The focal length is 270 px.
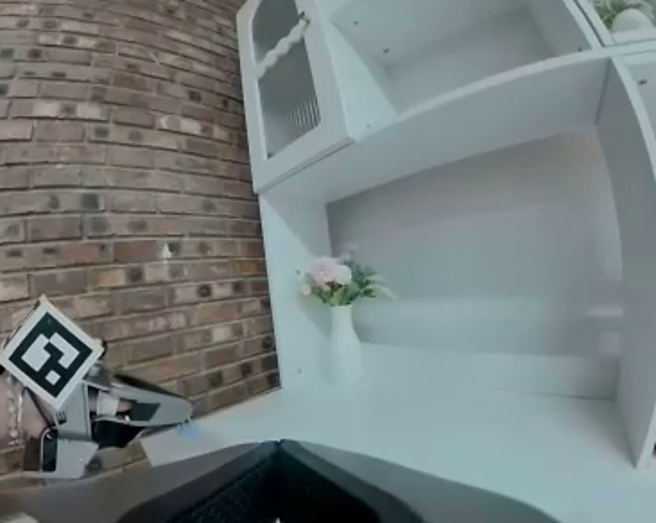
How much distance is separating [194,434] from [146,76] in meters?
0.912

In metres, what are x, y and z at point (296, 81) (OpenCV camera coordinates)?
(-0.057, -0.402, 0.560)

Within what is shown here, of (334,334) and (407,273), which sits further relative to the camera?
(407,273)

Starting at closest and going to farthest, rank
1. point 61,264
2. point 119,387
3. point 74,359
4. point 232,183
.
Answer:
point 74,359
point 119,387
point 61,264
point 232,183

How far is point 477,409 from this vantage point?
0.441 meters

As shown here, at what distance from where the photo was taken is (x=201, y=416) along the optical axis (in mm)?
575

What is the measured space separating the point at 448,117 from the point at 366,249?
0.479 metres

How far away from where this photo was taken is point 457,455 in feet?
1.030

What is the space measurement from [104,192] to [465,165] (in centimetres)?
86.0

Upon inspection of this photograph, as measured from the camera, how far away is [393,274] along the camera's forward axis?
792mm

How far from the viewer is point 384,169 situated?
2.052 feet

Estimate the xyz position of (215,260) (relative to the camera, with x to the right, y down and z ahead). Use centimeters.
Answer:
(-30.0, -0.8, 69.0)

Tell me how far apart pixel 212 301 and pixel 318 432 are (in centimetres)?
43.1

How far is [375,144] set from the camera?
1.634 feet

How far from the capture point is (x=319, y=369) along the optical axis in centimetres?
72.9

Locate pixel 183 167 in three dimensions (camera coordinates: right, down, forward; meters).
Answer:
(-0.373, -0.264, 0.653)

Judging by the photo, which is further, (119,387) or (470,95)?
(470,95)

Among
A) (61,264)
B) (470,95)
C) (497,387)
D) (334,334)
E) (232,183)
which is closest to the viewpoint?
(470,95)

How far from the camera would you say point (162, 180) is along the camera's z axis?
60.2 cm

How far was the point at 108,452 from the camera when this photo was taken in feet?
1.248

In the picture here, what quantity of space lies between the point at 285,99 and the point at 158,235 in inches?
17.19

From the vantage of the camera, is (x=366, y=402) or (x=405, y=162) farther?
(x=405, y=162)

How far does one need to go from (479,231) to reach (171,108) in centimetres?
86.5
